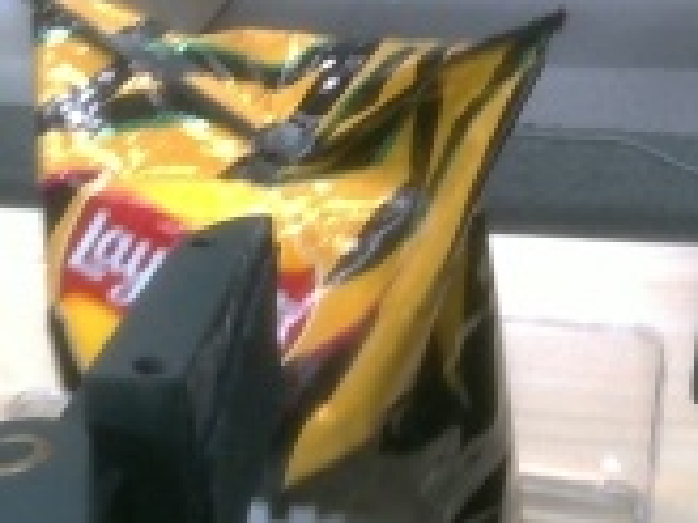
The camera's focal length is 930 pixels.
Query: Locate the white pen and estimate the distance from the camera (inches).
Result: I can't see the white pen here.
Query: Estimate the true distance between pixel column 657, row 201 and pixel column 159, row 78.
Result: The estimated distance from pixel column 159, row 78 to pixel column 657, row 201 is 50.1in.
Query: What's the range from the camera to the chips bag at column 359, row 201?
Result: From the viewpoint of this photo, the chips bag at column 359, row 201 is 7.4in away.
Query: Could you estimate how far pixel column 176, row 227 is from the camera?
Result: Pixel column 176, row 227 sits 7.7in from the camera.
